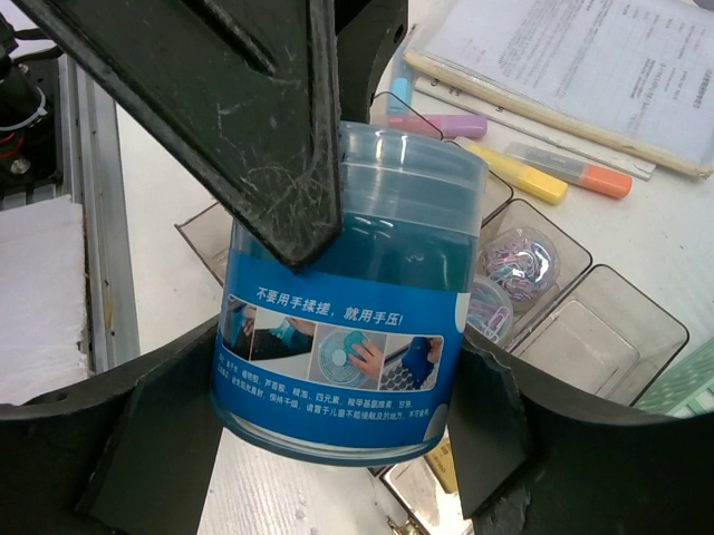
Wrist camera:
Using depth, how far is the surface at 532,376 from the surface at 442,258 in inches?
Answer: 1.2
Of the two, the surface at 521,104 and the surface at 532,376, which is closest to the camera?
Answer: surface at 532,376
The surface at 569,285 and the surface at 335,129: which is further from the camera?
Answer: surface at 569,285
Does the gap between the lens and the surface at 444,499 exceed 8in? Write 1 for yes and 0 for no.
Answer: 1
Judging from the image, how far is the surface at 544,188 from the surface at 521,104 in inches?
Answer: 4.1
